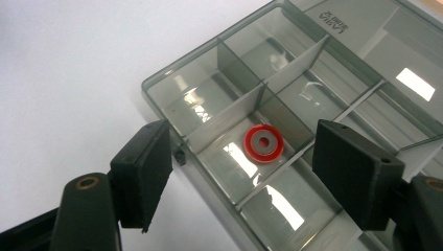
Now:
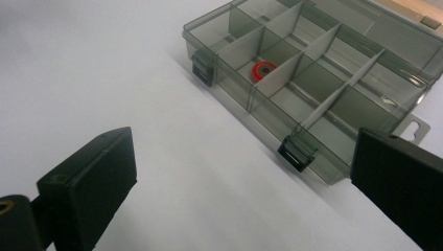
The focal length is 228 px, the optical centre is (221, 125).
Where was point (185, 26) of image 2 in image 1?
[144, 82]
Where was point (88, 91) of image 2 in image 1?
[18, 161]
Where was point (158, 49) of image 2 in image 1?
[119, 93]
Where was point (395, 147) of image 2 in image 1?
on the gripper
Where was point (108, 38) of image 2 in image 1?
[53, 71]
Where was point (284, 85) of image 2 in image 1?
[290, 164]
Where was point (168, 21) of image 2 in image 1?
[137, 44]
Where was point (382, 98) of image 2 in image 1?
hidden
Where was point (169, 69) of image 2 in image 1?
[131, 127]
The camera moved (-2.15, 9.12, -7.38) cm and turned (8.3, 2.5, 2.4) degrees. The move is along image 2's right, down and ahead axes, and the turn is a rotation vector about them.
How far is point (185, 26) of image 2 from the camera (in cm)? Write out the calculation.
Same point in image 1: (144, 82)
Lens distortion: small
Without the rotation = (144, 82) rotated by (-8.3, -2.5, -2.4) degrees = (133, 119)
Disparity in y = 119 − 26 = 93 px
Pixels from centre = 119 − 125 = -6 px
Depth = (focal length × move down − pixels from centre × move ahead) / disparity = (228 × 9.12 − (-6) × (-7.38)) / 93 = (2079.36 − 44.28) / 93 = 2035.08 / 93 = 21.9 cm
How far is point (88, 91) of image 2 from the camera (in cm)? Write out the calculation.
Same point in image 1: (18, 161)
Lens distortion: small
Without the rotation = (18, 161) rotated by (-8.3, -2.5, -2.4) degrees = (-6, 208)
Disparity in y = 208 − 91 = 117 px
Pixels from centre = 208 − 125 = 83 px
Depth = (focal length × move down − pixels from centre × move ahead) / disparity = (228 × 9.12 − 83 × (-7.38)) / 117 = (2079.36 − (-612.54)) / 117 = 2691.9 / 117 = 23.0 cm
